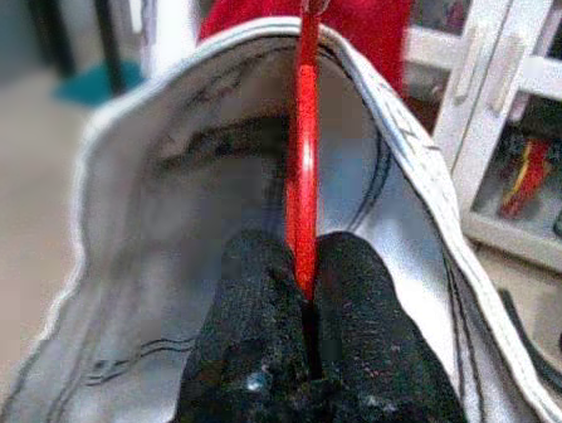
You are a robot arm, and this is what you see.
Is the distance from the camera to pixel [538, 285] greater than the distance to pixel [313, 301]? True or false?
True.
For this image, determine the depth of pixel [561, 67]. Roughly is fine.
829 mm.
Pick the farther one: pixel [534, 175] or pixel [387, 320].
Pixel [534, 175].
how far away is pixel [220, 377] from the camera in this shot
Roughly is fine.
59 mm.
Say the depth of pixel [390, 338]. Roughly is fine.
64 mm.
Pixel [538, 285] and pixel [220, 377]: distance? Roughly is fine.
1111 mm.
